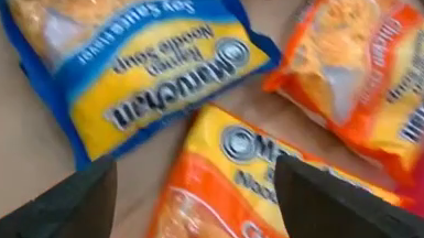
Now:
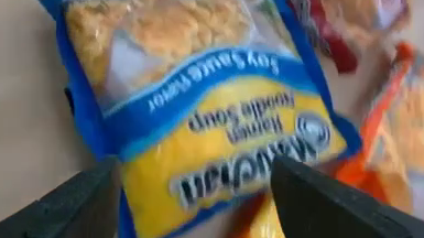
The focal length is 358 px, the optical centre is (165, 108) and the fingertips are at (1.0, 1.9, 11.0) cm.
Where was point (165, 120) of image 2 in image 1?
[94, 69]
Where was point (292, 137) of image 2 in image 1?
[210, 61]
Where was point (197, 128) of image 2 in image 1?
[121, 69]
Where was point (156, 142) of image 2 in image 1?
[89, 86]
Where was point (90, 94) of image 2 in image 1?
[38, 62]
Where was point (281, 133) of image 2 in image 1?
[200, 60]
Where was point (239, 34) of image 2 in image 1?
out of view
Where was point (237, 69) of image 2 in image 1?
[153, 17]
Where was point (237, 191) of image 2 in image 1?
[164, 110]
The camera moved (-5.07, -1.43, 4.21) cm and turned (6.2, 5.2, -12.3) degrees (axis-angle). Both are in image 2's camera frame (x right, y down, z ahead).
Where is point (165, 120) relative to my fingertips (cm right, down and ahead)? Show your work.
Same point in image 1: (94, 69)
Lens distortion: small
Without the rotation = (94, 69) rotated by (-6.2, -5.2, 12.3) degrees = (66, 89)
Shift in x = 66 - 165 = -99 px
Pixels from centre = 66 - 165 = -99 px
Depth = (focal length * move right - pixels from centre * move ahead) / shift = (358 * (-5.07) - (-99) * 4.21) / (-99) = (-1815.06 - (-416.79)) / (-99) = -1398.27 / (-99) = 14.1 cm
Right of the camera = (x - centre x) * depth / focal length = (165 - 165) * 14.1 / 358 = 0.0 cm
Down from the camera = (y - centre y) * depth / focal length = (120 - 108) * 14.1 / 358 = 0.5 cm
From the fingertips = (right, down, depth) - fingertips = (0.0, 0.5, 14.1) - (1.0, 1.9, 11.0) = (-1.0, -1.4, 3.1) cm
Between the fingers? no
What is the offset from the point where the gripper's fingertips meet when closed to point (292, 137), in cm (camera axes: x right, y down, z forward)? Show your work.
Same point in image 1: (210, 61)
Lens distortion: small
Without the rotation = (210, 61) rotated by (-6.2, -5.2, 12.3) degrees = (182, 107)
Shift in x = 182 - 292 = -110 px
Pixels from centre = 182 - 165 = 17 px
Depth = (focal length * move right - pixels from centre * move ahead) / shift = (358 * (-5.07) - 17 * 4.21) / (-110) = (-1815.06 - 71.57) / (-110) = -1886.63 / (-110) = 17.2 cm
Right of the camera = (x - centre x) * depth / focal length = (292 - 165) * 17.2 / 358 = 6.1 cm
Down from the camera = (y - centre y) * depth / focal length = (137 - 108) * 17.2 / 358 = 1.4 cm
From the fingertips = (right, down, depth) - fingertips = (6.1, 1.4, 17.2) - (1.0, 1.9, 11.0) = (5.1, -0.5, 6.2) cm
Between the fingers? no
